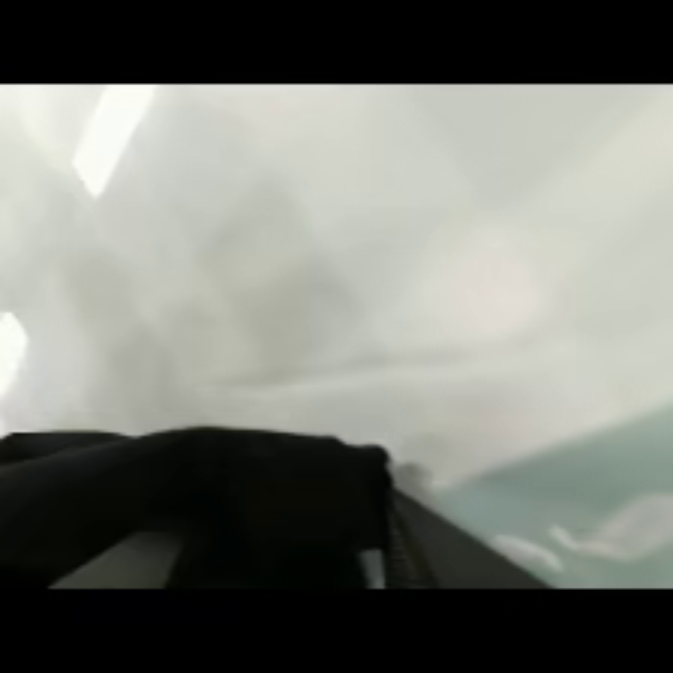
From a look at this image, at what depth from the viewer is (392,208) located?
15.1cm

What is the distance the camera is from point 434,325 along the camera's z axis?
0.511 feet

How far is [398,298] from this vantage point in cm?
16.0

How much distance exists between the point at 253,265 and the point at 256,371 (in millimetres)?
33

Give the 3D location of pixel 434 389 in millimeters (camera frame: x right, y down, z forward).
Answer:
(33, 3, 161)

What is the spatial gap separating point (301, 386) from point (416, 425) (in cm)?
3.8

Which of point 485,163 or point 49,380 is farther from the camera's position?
point 49,380

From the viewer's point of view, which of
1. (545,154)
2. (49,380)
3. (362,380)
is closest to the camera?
(545,154)

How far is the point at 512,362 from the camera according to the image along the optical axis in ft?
0.48

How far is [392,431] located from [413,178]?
6.3 centimetres

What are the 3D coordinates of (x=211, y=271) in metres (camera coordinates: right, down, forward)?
(-0.023, -0.030, 0.201)

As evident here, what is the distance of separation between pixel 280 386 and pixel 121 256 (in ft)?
0.24

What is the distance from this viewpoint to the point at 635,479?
0.448ft

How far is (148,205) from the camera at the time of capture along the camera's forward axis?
0.21 m

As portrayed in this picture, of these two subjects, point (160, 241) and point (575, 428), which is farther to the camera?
point (160, 241)

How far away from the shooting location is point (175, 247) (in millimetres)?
208

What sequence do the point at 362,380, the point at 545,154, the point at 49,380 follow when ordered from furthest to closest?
1. the point at 49,380
2. the point at 362,380
3. the point at 545,154

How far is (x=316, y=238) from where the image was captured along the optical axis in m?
0.17

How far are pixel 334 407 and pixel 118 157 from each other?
0.10 m

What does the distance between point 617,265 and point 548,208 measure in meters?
0.02

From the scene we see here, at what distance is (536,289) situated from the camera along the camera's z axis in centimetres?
13.7

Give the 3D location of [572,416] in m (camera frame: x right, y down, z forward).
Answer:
(0.057, 0.008, 0.140)
